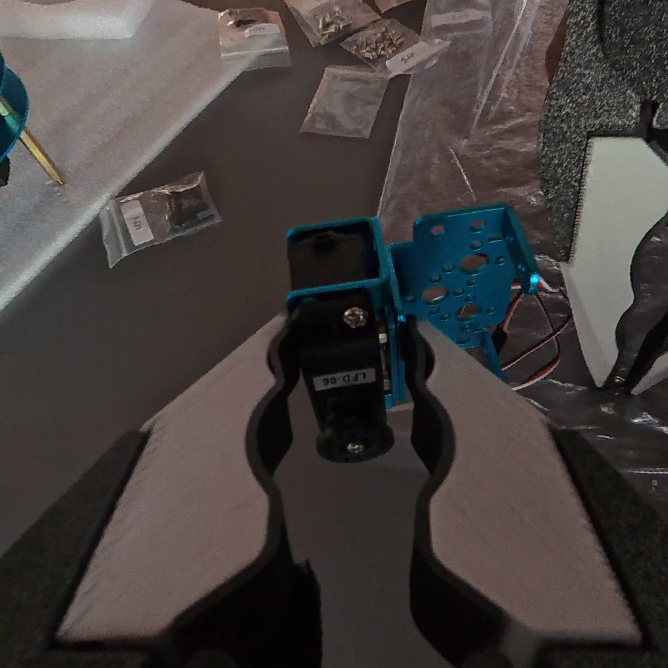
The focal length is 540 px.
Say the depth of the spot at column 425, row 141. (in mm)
Maybe 295 mm.
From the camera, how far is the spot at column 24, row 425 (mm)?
Roughly 241 mm.
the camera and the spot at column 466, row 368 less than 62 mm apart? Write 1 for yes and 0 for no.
0
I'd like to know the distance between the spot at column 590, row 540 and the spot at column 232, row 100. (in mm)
It comes to 328 mm.
